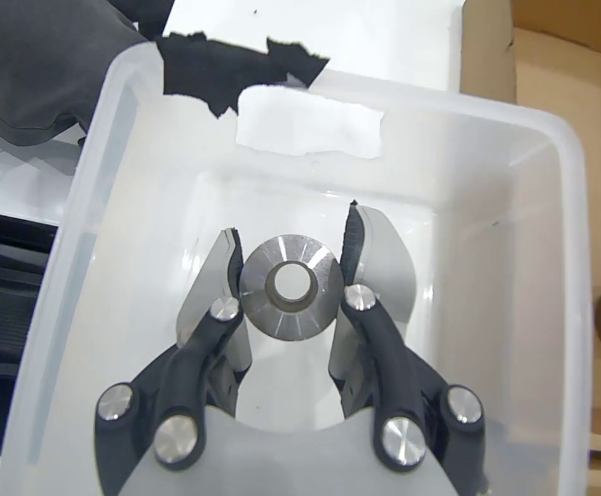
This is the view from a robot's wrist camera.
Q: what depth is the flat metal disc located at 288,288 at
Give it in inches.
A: 4.5
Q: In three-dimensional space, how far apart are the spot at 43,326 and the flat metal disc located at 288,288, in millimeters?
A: 81
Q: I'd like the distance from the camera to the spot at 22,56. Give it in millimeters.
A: 284
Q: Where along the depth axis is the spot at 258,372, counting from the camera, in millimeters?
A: 192
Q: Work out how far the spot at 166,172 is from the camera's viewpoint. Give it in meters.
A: 0.204
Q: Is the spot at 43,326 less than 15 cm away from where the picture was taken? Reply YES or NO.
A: YES
